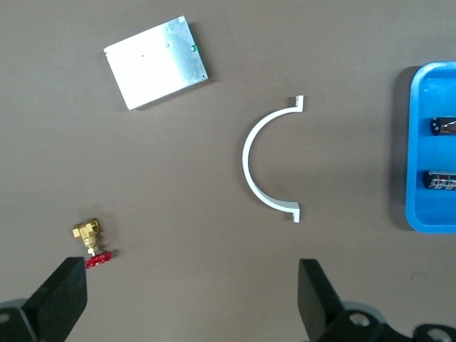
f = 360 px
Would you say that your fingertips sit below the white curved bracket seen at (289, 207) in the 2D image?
Yes.

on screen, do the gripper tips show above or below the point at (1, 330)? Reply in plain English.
In the picture, the gripper tips are above the point at (1, 330).

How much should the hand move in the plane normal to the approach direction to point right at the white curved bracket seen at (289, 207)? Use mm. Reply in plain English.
To center the white curved bracket seen at (289, 207) on the tool axis, the gripper moves 128 mm right and 77 mm down.

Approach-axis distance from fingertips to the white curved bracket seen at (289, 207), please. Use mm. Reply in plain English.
The gripper's remaining advance to be level with the white curved bracket seen at (289, 207) is 402 mm.

